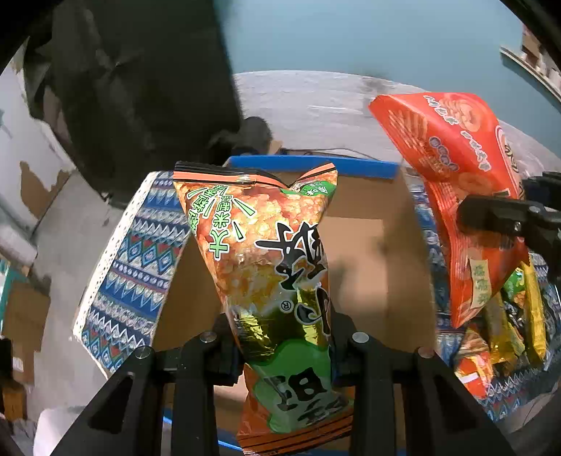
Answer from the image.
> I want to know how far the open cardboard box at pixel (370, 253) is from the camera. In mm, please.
295 mm
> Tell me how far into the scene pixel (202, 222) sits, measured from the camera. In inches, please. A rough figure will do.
3 in
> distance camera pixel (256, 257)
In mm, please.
74 mm
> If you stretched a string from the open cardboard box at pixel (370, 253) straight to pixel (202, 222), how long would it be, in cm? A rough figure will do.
26 cm
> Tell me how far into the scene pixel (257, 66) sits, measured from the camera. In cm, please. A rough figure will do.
68 cm
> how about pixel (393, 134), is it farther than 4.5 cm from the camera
Yes
